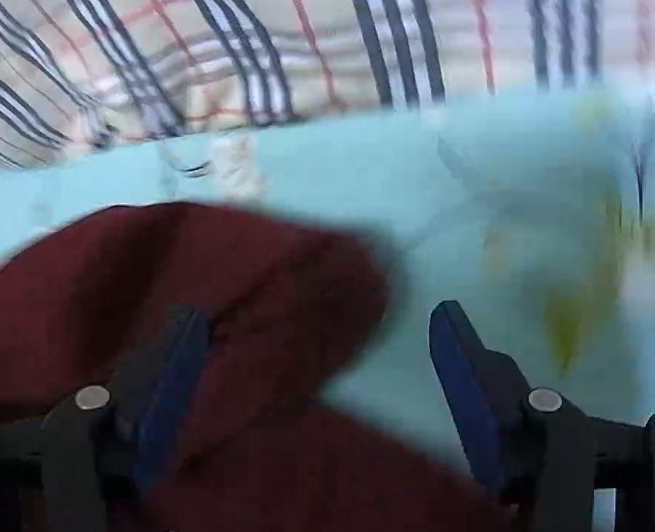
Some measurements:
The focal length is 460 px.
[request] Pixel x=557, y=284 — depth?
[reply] 17.7cm.
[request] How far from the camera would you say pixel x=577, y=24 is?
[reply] 16.9cm.
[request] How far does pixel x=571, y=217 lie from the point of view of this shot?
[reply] 17.9cm.
